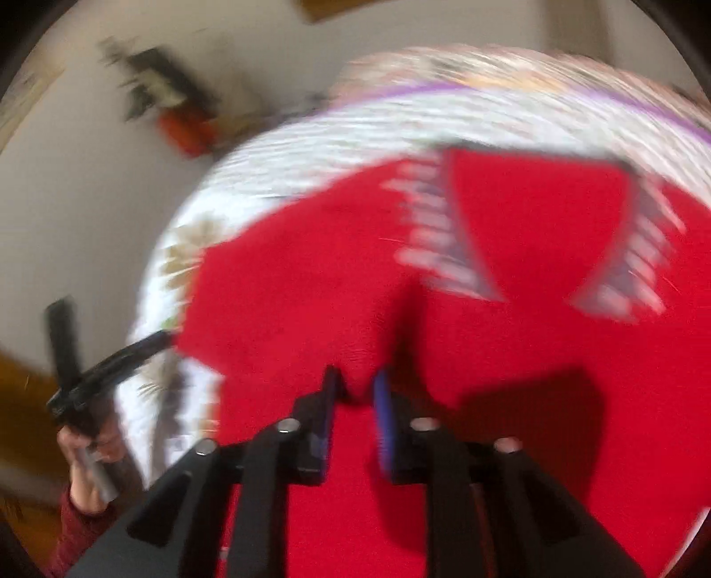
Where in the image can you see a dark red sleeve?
(76,534)

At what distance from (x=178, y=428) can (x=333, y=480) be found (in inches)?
7.68

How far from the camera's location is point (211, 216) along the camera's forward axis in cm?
36.5

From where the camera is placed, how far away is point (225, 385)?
0.219 metres

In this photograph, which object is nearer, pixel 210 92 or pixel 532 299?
pixel 532 299

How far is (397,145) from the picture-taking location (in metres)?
0.223

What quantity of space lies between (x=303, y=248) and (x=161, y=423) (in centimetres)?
27.1

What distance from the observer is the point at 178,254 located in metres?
0.349

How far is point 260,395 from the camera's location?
0.192 m

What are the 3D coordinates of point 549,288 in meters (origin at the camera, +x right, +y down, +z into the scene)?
(0.114, -0.008, 0.131)

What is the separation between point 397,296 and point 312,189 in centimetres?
15.9

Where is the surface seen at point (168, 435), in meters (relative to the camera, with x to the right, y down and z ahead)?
(-0.218, 0.154, 0.236)

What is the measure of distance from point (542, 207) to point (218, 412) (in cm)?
30.5

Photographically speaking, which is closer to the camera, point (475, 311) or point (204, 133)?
point (475, 311)

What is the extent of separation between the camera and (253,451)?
0.211ft

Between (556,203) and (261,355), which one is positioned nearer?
(556,203)

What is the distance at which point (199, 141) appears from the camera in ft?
4.698

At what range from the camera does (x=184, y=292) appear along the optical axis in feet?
1.104

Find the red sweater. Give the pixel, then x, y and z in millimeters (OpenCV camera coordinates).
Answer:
[311, 289], at (-33, -10, 205)
